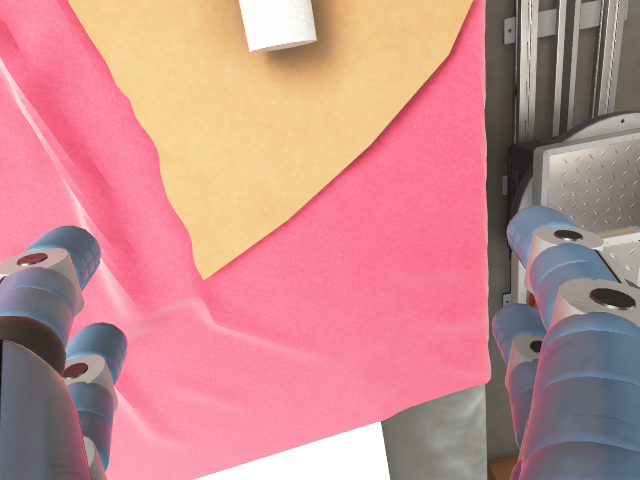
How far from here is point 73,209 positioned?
39.3cm

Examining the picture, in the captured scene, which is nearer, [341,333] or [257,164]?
[257,164]

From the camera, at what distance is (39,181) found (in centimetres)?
38.3

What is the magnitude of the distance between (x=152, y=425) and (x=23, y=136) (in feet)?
1.241

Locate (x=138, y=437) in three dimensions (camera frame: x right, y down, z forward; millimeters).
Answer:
(-246, 268, 530)

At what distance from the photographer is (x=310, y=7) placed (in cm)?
30.4

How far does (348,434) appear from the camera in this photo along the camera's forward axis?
0.546 metres

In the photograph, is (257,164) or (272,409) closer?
(257,164)

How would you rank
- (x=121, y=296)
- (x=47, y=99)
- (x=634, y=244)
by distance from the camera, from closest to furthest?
(x=47, y=99) → (x=121, y=296) → (x=634, y=244)

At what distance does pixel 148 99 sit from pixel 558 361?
38.5cm

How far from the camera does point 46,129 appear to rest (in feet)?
1.132

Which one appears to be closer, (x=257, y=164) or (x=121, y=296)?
(x=257, y=164)

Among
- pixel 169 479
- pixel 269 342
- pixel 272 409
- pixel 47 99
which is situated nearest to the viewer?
pixel 47 99

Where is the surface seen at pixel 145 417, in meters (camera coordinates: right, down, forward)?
(-0.228, 0.232, 0.510)

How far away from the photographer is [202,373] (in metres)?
0.492

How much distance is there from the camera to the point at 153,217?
40.0 centimetres

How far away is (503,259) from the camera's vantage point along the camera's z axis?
50.21 inches

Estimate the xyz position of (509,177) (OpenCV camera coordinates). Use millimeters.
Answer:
(526, -174, 1085)

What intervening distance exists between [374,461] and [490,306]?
931 millimetres

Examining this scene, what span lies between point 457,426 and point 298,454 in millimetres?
231

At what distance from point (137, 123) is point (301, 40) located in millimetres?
175

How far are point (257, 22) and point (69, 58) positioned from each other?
0.578ft

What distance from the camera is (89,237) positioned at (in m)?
0.122
